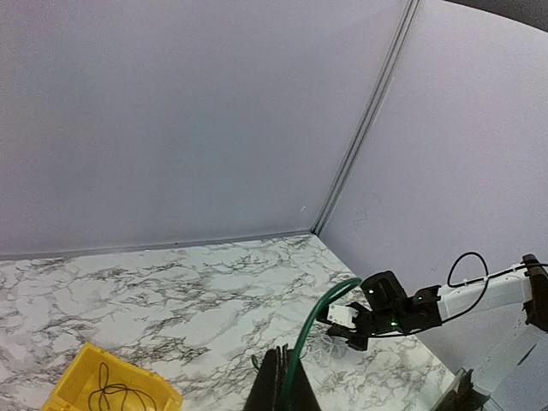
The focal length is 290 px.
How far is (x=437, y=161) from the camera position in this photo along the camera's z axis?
743 millimetres

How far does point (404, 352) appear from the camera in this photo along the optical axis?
0.67 metres

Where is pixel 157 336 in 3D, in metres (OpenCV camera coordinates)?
(-0.242, 0.248, 0.506)

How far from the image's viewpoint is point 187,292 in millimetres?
637

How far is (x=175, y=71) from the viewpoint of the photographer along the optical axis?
20.64 inches

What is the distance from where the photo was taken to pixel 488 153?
2.030ft

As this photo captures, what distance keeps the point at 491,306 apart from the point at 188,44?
0.76 meters

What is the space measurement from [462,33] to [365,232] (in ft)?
2.38

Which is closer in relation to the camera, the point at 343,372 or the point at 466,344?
the point at 343,372

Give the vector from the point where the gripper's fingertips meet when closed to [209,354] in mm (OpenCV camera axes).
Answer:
(-140, 230, 423)

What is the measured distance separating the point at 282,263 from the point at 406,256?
38.4cm

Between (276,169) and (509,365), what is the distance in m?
0.77

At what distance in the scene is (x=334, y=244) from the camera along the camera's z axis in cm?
106.7

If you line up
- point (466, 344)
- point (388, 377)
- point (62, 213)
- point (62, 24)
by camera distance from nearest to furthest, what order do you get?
point (62, 24) < point (62, 213) < point (388, 377) < point (466, 344)

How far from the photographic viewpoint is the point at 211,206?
782 millimetres

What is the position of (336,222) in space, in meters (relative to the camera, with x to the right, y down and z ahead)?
(0.213, 0.039, 1.055)

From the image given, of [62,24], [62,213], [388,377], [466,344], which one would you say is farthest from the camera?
[466,344]

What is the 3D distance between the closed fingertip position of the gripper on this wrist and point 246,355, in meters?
0.51

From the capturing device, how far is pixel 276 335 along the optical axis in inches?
24.21

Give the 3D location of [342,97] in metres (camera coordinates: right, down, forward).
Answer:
(0.192, -0.345, 0.815)

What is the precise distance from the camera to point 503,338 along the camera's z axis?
0.42 meters

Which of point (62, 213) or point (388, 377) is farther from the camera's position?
point (388, 377)

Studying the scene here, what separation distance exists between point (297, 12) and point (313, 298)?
0.74 meters

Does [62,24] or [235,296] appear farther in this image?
[235,296]

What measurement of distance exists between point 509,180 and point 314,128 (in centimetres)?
57.2

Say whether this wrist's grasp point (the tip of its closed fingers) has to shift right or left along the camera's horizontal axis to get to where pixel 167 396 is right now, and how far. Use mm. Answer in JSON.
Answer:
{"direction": "left", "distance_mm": 182}

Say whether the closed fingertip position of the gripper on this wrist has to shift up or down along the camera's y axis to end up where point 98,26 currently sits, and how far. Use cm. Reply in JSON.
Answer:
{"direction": "up", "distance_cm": 39.3}
